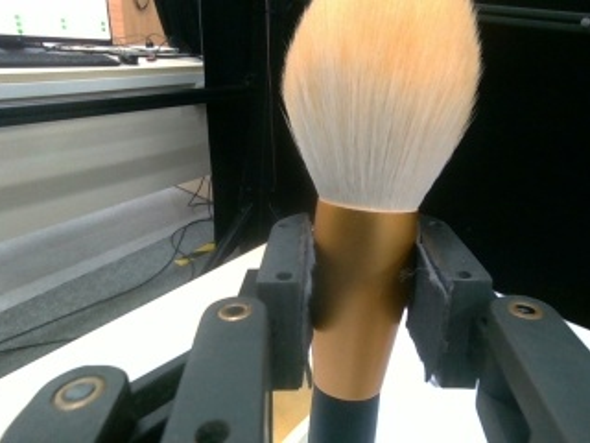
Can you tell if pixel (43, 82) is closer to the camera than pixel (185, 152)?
Yes
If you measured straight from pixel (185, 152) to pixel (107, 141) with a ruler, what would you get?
Approximately 36 centimeters
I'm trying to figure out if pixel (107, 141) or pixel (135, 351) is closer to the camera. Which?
Pixel (135, 351)
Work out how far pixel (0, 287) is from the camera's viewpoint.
Approximately 140 centimeters
